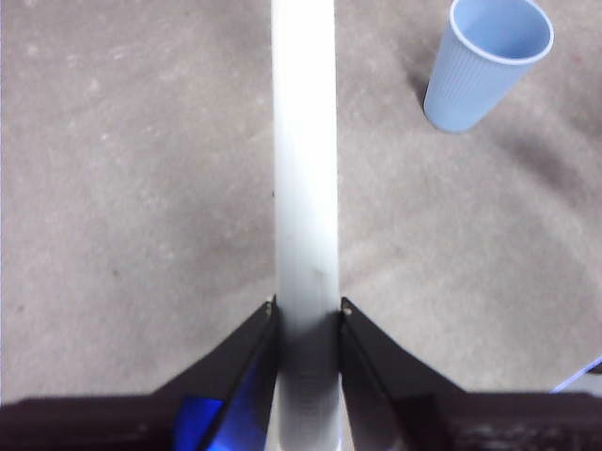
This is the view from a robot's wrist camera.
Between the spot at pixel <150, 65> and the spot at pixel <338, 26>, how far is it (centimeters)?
20.7

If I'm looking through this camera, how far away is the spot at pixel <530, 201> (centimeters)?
40.2

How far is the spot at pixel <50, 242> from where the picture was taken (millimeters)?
356

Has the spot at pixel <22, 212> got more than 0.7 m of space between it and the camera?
No

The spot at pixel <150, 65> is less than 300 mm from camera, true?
No

